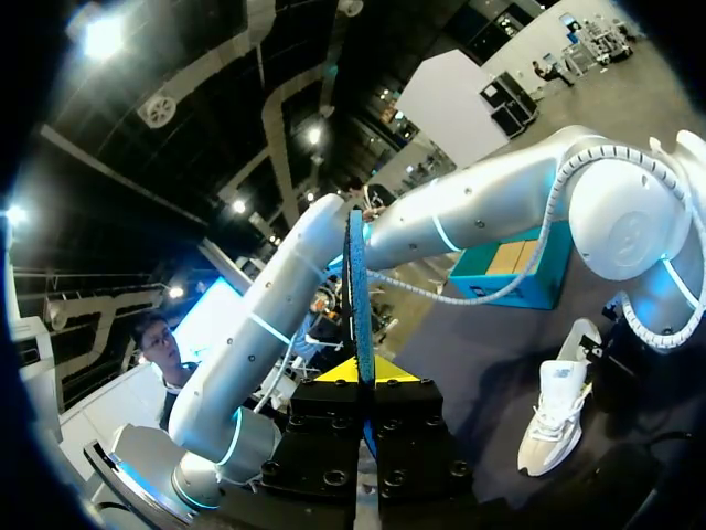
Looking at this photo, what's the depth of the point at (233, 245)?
6.63 metres
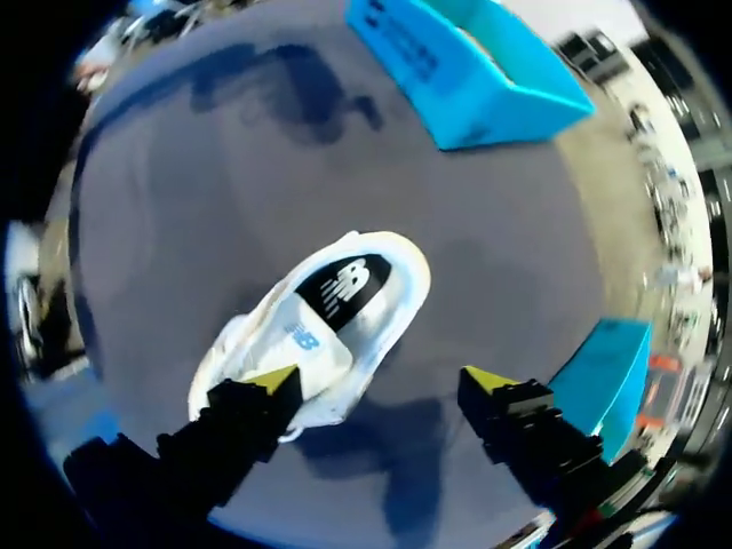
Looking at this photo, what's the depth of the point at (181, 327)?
0.20 metres
